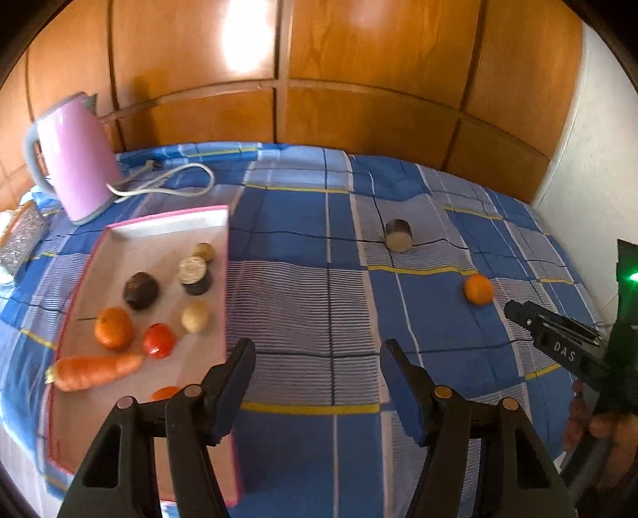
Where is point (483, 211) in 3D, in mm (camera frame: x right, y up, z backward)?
(336, 132, -400)

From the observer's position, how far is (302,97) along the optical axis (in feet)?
1.241

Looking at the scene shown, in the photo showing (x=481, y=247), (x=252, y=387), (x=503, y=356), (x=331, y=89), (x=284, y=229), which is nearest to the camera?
(x=252, y=387)

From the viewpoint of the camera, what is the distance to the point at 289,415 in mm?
164

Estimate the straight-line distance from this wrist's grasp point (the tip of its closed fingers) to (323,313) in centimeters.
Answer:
10.0

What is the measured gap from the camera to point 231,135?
0.425 metres

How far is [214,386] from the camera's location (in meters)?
0.076

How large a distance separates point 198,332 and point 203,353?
0.073 ft

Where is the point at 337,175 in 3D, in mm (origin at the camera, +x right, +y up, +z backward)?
(35, 170, -385)

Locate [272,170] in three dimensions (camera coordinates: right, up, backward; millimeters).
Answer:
(-76, 184, -391)

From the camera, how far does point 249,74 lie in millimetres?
328

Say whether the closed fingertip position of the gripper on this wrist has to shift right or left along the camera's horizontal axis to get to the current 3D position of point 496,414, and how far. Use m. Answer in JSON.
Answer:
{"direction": "right", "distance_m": 0.064}

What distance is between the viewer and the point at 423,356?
0.202 m

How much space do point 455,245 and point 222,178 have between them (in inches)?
15.17

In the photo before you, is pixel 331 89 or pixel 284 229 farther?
pixel 331 89

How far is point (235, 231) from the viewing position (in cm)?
29.2

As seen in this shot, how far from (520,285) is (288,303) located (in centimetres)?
34.6

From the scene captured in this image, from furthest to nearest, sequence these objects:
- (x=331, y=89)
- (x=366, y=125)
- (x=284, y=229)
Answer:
1. (x=366, y=125)
2. (x=331, y=89)
3. (x=284, y=229)

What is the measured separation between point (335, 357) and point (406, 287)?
0.119 meters

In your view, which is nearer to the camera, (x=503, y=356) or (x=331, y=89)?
(x=503, y=356)

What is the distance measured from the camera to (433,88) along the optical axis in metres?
0.345

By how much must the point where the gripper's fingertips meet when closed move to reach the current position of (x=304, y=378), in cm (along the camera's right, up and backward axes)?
(-0.9, -4.6, -5.5)

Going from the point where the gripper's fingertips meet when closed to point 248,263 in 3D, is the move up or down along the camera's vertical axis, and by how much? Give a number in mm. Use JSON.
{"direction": "up", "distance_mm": 50}

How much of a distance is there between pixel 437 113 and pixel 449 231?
0.296m

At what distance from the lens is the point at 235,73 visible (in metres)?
0.323

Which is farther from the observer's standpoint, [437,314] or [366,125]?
[366,125]

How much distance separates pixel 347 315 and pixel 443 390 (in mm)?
158
